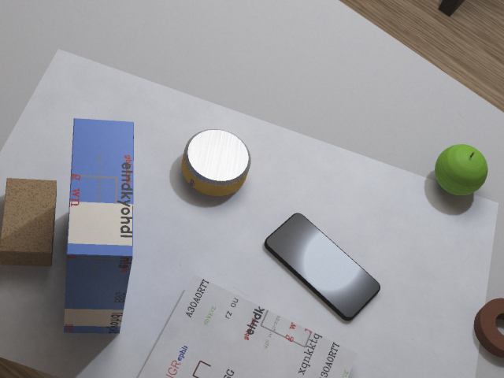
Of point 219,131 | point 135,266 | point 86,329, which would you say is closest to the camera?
point 86,329

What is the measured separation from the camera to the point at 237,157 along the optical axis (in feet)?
3.55

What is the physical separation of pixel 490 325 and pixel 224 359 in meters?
0.33

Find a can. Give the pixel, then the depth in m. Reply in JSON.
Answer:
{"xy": [216, 162], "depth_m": 1.072}

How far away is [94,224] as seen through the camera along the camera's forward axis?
819 mm

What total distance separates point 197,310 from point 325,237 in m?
0.20

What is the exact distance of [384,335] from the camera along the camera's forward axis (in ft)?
3.38

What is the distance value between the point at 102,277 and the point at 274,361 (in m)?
0.24

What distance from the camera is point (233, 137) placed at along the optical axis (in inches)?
43.22

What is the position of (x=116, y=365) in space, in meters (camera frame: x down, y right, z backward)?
(0.194, -0.149, -0.947)

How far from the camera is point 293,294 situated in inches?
40.80

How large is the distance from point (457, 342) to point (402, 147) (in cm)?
28.5

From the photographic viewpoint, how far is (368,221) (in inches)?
43.82

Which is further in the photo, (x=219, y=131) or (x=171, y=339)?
(x=219, y=131)

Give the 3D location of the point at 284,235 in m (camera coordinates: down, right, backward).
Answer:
(0.057, 0.041, -1.068)

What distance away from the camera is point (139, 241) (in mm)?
1033

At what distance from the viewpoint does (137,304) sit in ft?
3.25

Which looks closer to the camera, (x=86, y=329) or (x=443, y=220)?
(x=86, y=329)
